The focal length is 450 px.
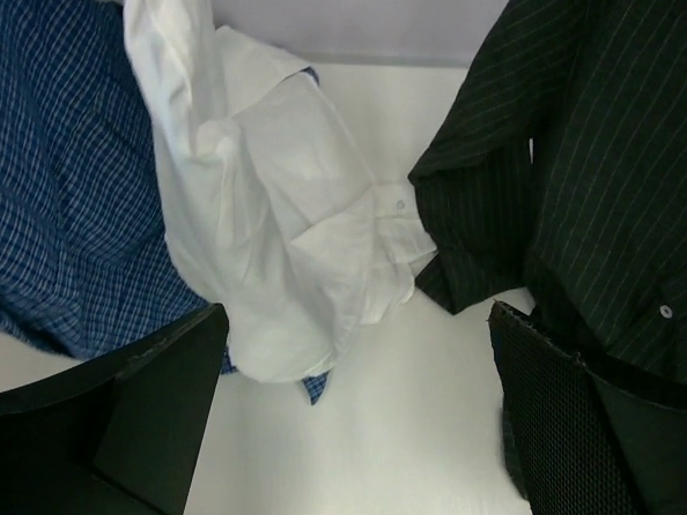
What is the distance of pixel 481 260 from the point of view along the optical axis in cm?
53.8

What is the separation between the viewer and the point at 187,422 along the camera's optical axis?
0.118 meters

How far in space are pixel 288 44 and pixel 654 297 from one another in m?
0.590

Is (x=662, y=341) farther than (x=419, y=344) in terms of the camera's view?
No

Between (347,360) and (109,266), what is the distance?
262 millimetres

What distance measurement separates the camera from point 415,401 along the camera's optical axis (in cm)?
49.8

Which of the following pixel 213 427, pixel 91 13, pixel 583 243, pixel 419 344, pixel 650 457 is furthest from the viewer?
pixel 419 344

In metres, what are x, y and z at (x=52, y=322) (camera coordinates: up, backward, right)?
(-0.045, -0.308, -0.198)

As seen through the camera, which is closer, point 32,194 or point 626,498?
point 626,498

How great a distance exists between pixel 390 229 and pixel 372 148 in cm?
13.3

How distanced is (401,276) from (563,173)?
210mm

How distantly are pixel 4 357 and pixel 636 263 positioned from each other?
2.018 feet

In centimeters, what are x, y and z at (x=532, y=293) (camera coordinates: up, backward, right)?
(-4.4, -54.5, 23.0)

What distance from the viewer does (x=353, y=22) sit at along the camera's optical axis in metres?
0.659

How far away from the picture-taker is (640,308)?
0.389 metres

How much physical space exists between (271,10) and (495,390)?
583 millimetres

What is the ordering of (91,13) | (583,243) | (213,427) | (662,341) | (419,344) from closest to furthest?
(91,13)
(662,341)
(583,243)
(213,427)
(419,344)

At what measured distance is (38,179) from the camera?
0.271 meters

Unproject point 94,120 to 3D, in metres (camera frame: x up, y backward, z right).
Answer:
(0.099, -0.328, -0.181)

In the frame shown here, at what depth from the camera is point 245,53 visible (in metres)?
0.628

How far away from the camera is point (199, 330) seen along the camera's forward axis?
4.99 inches

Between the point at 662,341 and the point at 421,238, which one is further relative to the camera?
the point at 421,238

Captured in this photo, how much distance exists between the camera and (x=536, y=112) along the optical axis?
416 mm
